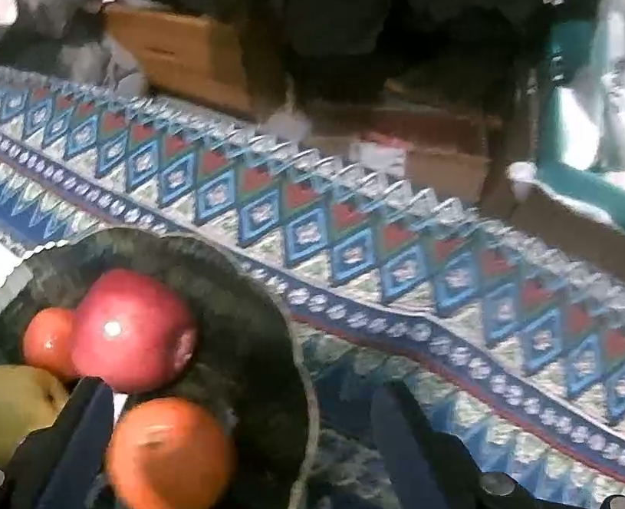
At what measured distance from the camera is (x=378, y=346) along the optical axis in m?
0.263

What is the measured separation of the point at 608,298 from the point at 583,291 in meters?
0.021

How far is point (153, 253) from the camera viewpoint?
273 mm

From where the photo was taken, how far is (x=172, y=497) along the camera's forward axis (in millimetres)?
192

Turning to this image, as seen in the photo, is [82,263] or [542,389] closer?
[542,389]

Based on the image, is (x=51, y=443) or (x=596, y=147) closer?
(x=51, y=443)

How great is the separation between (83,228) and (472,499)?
0.342 metres

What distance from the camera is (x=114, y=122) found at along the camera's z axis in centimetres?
36.6

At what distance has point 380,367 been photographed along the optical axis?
0.252 metres

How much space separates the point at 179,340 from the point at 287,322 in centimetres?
6.1

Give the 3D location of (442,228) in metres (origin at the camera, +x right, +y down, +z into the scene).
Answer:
(0.086, -0.017, 0.302)

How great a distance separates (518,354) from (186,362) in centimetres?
19.6

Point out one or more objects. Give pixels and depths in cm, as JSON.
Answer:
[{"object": "green apple", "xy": [7, 409], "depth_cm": 20.5}, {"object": "red apple", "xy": [132, 330], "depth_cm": 22.5}, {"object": "small orange", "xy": [48, 342], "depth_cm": 24.7}, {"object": "table", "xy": [528, 325], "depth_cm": 26.8}, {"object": "dark bowl", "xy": [261, 325], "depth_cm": 24.6}]

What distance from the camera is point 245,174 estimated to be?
0.337 meters

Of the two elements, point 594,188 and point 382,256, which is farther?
point 594,188

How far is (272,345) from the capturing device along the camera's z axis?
0.241 metres

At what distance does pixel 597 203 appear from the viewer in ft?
1.241

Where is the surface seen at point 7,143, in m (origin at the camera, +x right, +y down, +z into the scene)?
(-0.285, -0.110, 0.373)
